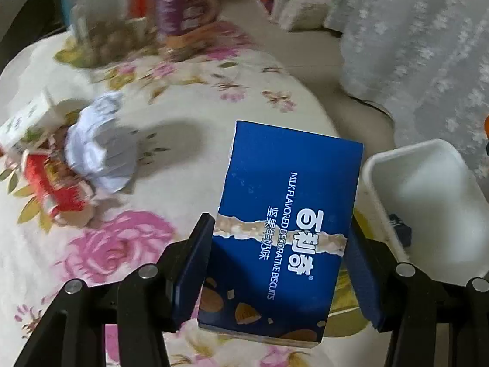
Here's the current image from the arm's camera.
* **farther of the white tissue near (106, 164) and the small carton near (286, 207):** white tissue
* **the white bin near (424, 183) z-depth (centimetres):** 45.4
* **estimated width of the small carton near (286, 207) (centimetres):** 5.2
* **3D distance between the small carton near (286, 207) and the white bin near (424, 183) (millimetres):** 447
